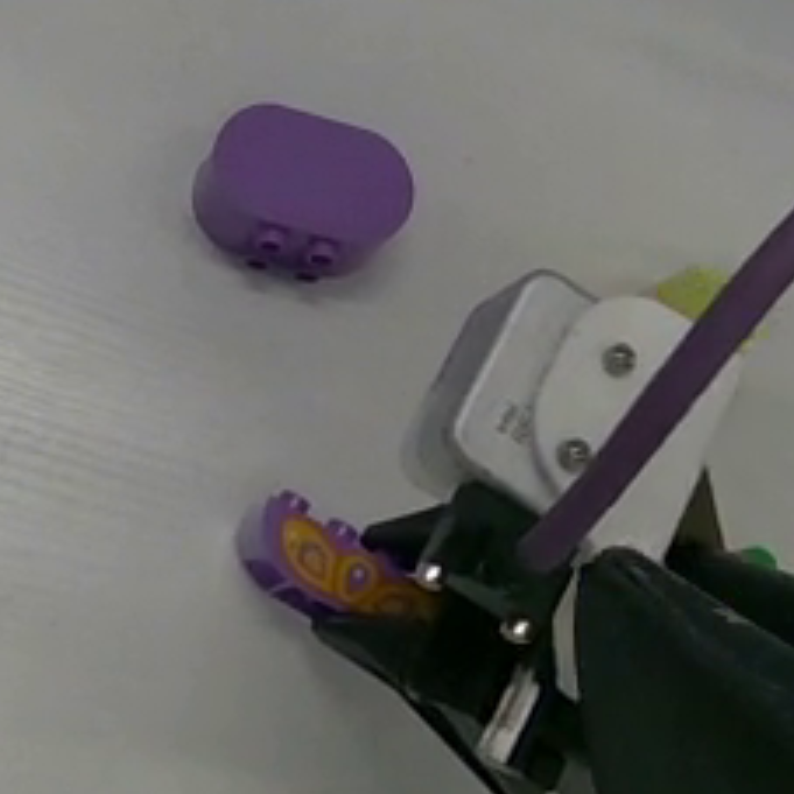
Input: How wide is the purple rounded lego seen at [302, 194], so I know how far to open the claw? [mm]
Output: ~62 mm
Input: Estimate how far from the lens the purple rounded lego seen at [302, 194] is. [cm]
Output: ~41 cm
